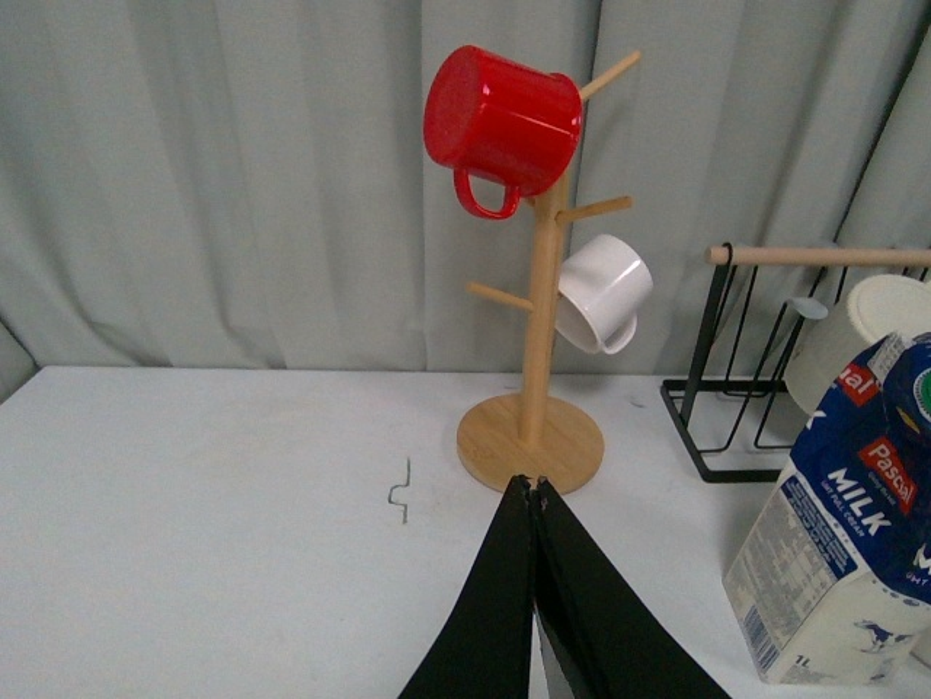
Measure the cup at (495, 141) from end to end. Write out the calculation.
Actual size ≈ 8.4 cm
Edges: (473, 212), (520, 64)
Size in pixels = √((520 - 473)² + (212 - 64)²) = 155 px
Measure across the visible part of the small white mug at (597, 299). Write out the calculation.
Actual size ≈ 9.0 cm
Edges: (578, 347), (621, 242)
Size in pixels = √((621 - 578)² + (347 - 242)²) = 113 px
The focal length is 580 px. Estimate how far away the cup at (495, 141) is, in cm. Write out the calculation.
Depth = focal length · actual size / size in pixels = 580 · 8.4 / 155 = 31.4 cm
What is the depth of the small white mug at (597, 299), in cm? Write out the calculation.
Depth = focal length · actual size / size in pixels = 580 · 9.0 / 113 = 46.2 cm
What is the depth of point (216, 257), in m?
0.514
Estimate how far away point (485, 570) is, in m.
0.075
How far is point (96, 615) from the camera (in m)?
0.370
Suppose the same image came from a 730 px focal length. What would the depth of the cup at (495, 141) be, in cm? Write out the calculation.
Depth = focal length · actual size / size in pixels = 730 · 8.4 / 155 = 39.6 cm
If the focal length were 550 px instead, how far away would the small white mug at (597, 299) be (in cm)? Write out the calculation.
Depth = focal length · actual size / size in pixels = 550 · 9.0 / 113 = 43.8 cm
